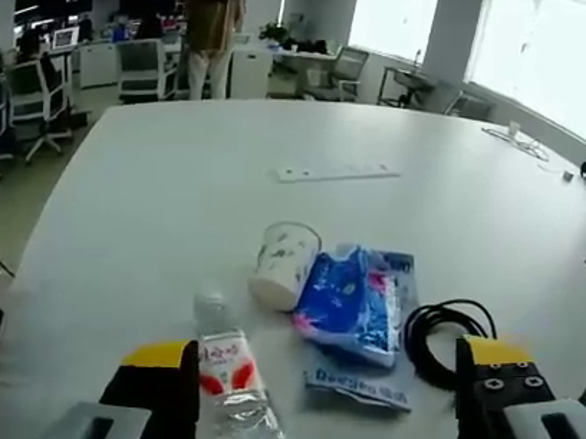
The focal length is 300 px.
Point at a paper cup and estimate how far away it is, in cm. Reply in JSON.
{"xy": [292, 244], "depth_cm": 30.8}
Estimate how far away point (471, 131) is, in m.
1.306
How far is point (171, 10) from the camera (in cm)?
227.6
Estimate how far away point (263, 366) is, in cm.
24.9
